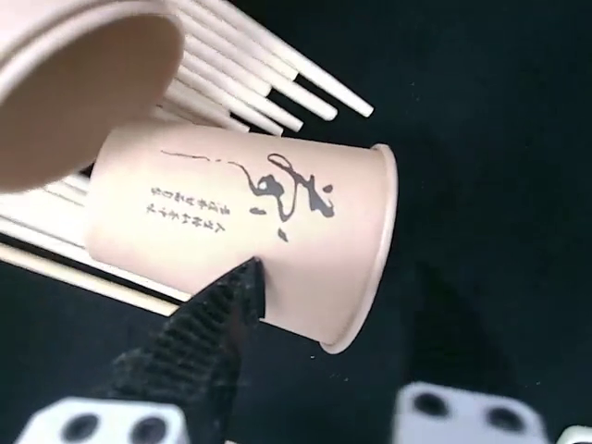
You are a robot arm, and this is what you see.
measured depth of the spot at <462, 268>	0.193 meters
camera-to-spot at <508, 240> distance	0.190 meters
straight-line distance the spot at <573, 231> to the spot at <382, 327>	0.096 meters
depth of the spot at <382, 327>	0.198 meters
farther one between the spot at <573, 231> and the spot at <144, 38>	The spot at <573, 231>
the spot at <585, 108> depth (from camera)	0.175 meters
